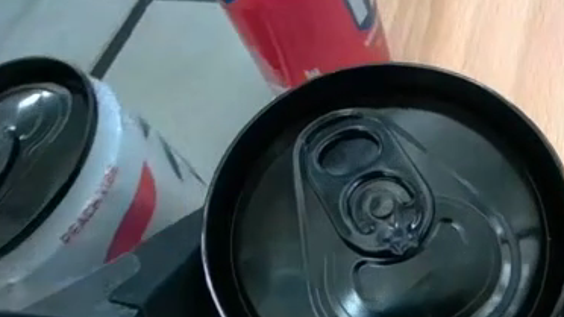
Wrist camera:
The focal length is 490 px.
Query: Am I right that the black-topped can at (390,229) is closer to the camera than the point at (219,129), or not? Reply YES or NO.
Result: YES.
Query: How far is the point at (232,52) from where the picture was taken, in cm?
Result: 160.1 centimetres.
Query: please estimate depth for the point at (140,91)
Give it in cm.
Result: 165.6 centimetres.
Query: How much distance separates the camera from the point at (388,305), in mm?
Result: 77 millimetres.
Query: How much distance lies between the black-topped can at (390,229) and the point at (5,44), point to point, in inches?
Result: 91.6 inches.
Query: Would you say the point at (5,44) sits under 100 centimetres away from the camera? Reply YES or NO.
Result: NO.
